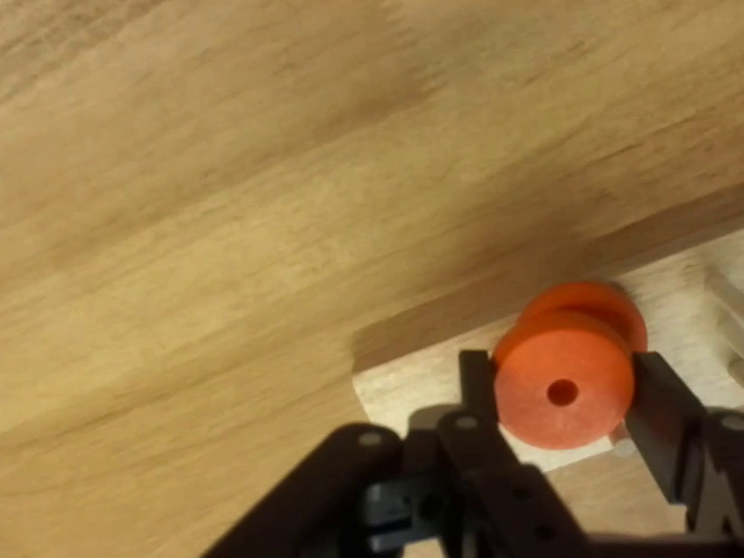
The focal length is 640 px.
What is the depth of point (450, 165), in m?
0.180
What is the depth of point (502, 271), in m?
0.191
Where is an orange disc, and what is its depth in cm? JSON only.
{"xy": [563, 354], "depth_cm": 15.6}
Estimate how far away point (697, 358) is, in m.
0.189
